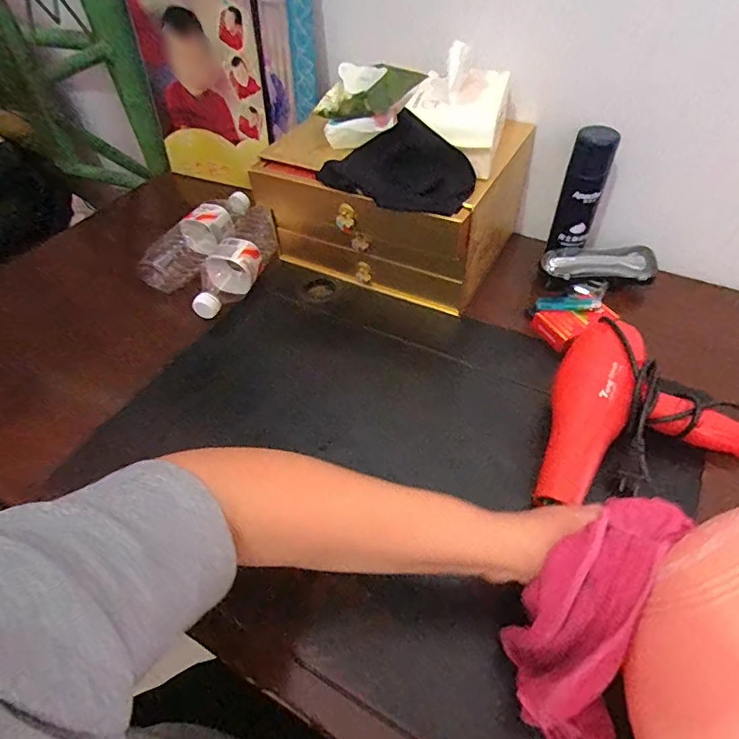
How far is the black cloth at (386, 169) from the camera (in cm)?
55.6
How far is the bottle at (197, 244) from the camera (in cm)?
75.0
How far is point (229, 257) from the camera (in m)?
0.672
